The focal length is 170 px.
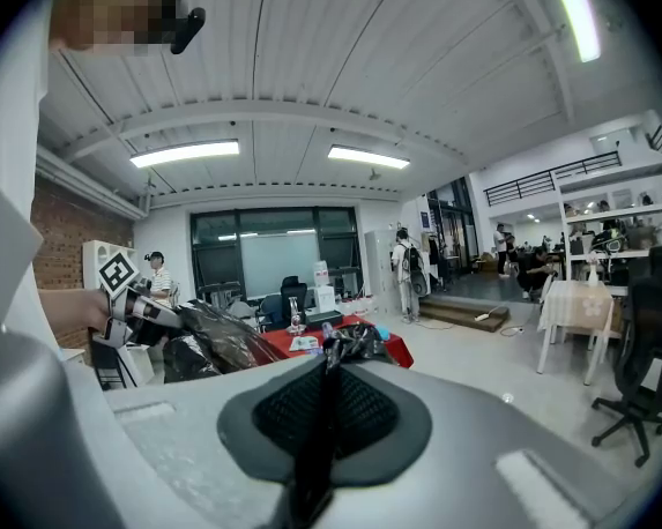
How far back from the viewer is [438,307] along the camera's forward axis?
3.15 metres

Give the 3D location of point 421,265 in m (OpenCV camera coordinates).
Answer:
(1.571, 0.003, 2.867)

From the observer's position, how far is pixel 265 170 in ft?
8.44

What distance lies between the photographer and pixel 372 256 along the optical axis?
358.9 cm

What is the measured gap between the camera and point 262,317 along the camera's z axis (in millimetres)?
2899

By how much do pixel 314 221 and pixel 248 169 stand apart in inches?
68.54

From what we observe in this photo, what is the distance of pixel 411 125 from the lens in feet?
6.05

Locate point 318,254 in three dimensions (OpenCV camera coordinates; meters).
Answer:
(-0.277, -0.217, 3.807)

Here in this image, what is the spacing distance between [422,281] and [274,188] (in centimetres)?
317.9

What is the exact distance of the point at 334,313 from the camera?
50.69 inches

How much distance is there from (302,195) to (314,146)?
4.002ft

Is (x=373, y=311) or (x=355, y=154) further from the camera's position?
(x=373, y=311)

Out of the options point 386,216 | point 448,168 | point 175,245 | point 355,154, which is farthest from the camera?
point 386,216

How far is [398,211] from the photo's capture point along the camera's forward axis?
4232 millimetres

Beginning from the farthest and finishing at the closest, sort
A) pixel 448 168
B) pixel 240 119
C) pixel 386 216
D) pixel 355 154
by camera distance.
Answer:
pixel 386 216 > pixel 448 168 > pixel 355 154 > pixel 240 119

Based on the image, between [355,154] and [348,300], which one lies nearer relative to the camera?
[355,154]

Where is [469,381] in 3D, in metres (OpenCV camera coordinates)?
(1.304, 1.083, 1.190)

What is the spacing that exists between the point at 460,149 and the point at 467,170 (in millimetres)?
437

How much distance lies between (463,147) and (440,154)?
0.62m

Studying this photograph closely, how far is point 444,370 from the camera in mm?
1484

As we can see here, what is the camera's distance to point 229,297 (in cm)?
312.2

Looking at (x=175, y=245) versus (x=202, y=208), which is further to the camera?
(x=202, y=208)

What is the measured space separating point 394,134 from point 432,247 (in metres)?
3.12
